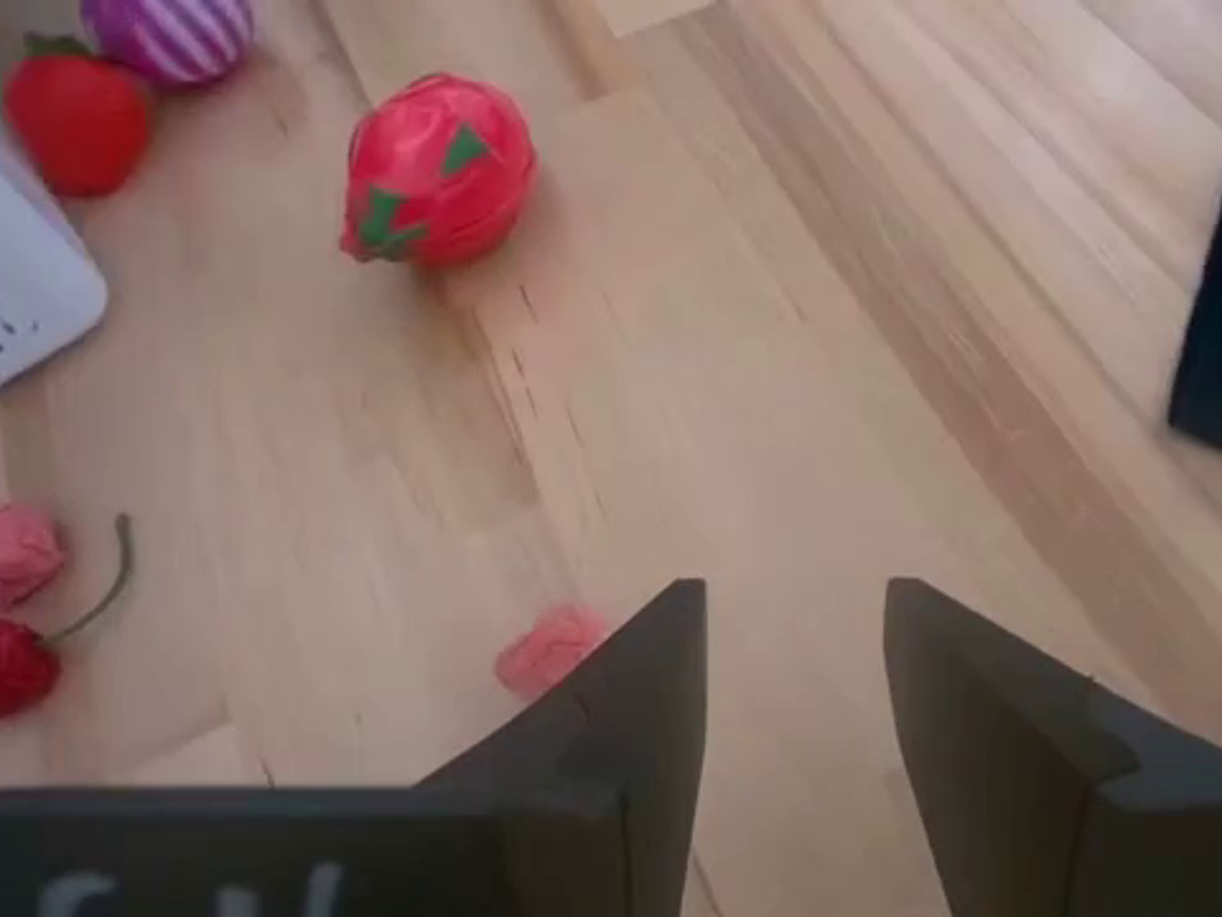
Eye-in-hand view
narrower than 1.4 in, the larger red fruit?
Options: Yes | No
No
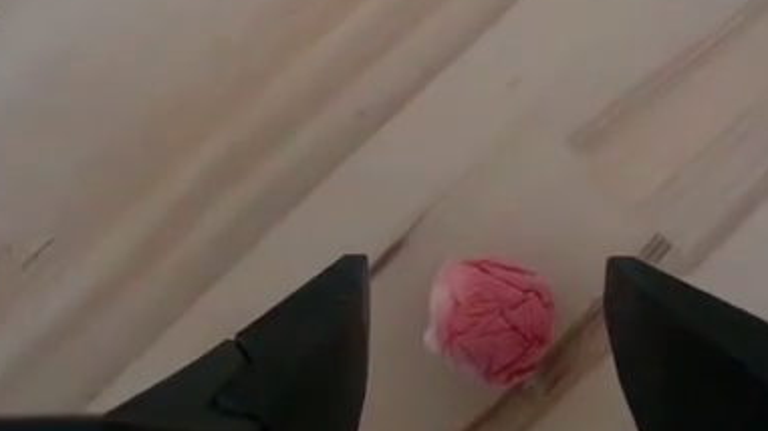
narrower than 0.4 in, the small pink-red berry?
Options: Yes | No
No
